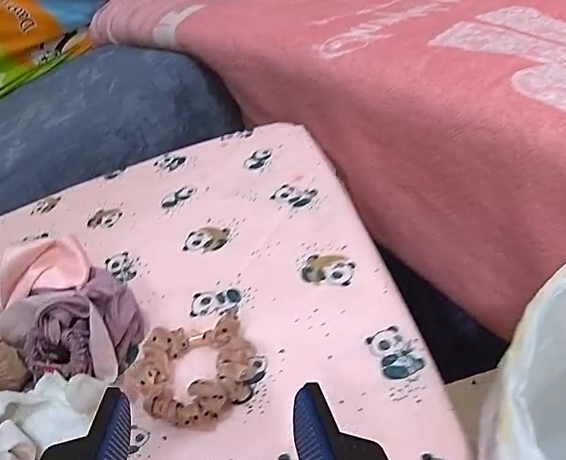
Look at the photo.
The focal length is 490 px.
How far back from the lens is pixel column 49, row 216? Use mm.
452 millimeters
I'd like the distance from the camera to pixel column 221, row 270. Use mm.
341 millimeters
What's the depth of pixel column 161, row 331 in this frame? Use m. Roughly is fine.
0.29 meters
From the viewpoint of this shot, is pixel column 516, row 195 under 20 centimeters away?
no
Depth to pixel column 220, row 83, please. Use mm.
771 millimeters
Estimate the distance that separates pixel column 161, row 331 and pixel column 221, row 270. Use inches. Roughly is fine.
3 inches
